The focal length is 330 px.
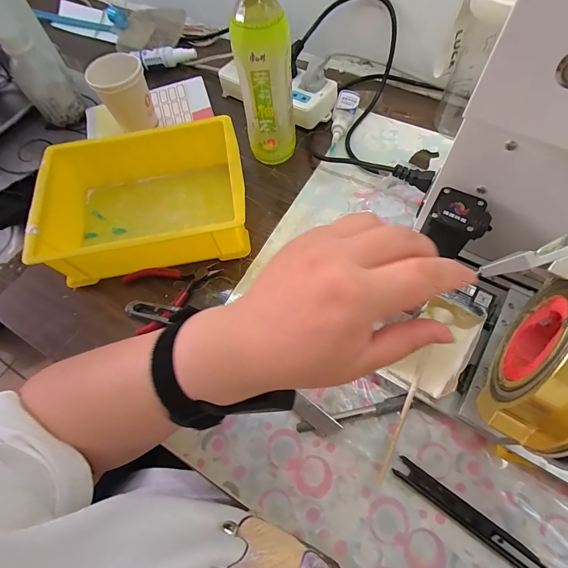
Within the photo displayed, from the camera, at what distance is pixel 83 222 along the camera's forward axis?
45.9 centimetres

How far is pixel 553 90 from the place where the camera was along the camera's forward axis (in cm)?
18.9

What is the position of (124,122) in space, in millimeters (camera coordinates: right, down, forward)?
(-227, -230, 474)

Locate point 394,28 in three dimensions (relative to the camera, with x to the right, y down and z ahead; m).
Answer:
(0.157, -0.362, 0.469)

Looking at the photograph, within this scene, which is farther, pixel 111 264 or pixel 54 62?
pixel 54 62

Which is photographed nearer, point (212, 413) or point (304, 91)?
point (212, 413)

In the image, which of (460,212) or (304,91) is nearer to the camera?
(460,212)

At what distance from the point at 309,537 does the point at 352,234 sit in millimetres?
278

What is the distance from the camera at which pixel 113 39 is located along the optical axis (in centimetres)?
66.1

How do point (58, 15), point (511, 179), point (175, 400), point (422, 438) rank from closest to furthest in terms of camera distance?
point (175, 400), point (511, 179), point (422, 438), point (58, 15)

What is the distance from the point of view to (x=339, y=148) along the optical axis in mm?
483

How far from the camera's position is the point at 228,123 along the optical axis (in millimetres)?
429

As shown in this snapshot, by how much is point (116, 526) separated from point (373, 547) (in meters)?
0.22

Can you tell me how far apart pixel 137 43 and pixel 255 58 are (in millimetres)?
433

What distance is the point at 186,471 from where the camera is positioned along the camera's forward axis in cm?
38.7

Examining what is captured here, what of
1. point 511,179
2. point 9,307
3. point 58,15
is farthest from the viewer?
point 58,15

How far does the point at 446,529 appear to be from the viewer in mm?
289

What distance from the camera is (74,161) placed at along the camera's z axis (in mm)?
435

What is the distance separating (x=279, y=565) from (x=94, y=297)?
13.28 inches

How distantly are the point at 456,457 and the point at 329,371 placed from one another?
22.6 cm

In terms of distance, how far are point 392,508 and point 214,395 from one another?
21.6cm

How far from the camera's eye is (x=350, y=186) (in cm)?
45.5

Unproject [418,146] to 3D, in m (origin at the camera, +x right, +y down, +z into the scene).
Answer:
(0.193, -0.198, 0.477)
